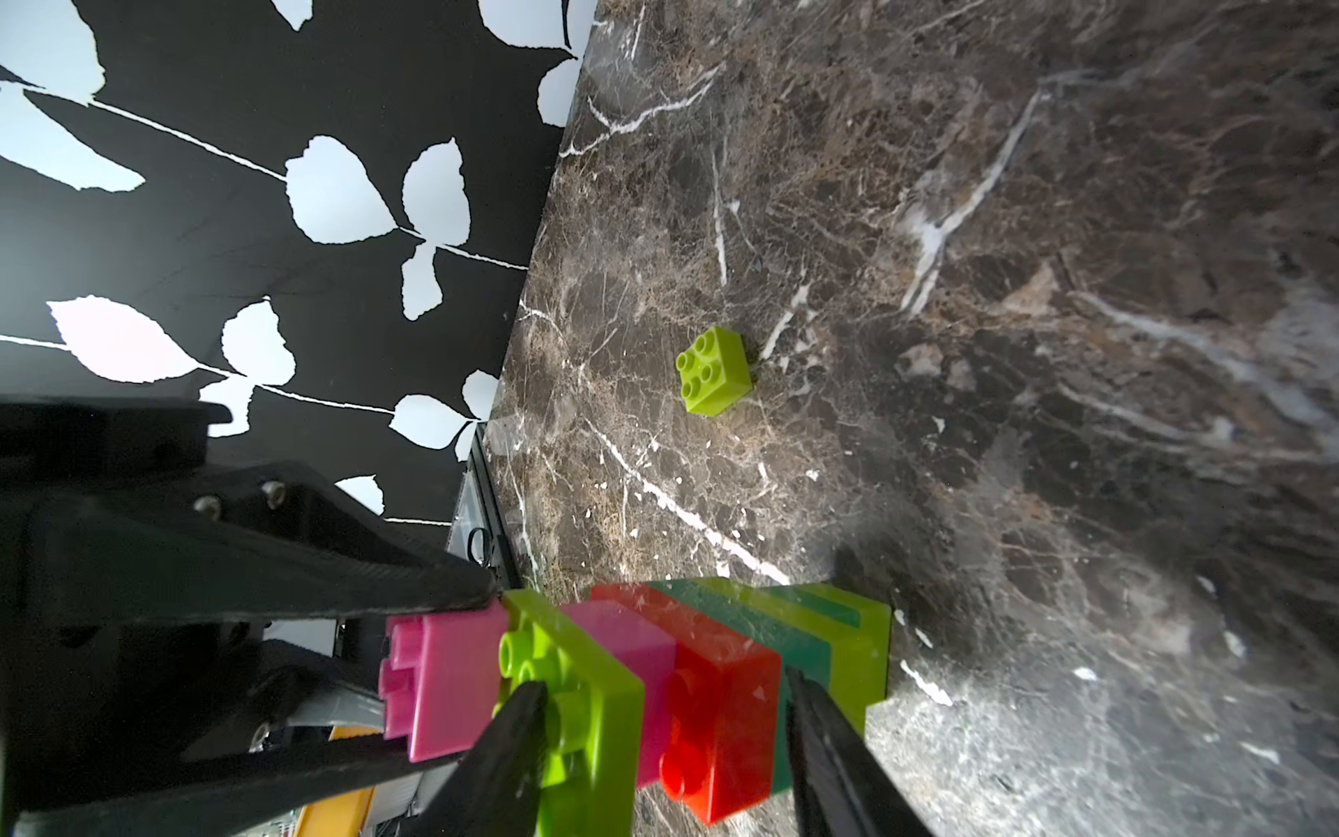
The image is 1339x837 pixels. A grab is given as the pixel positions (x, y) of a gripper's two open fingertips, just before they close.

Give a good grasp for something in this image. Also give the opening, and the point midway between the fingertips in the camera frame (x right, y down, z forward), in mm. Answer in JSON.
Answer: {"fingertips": [[699, 317], [737, 447]], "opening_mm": 79, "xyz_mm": [28, -26, 251]}

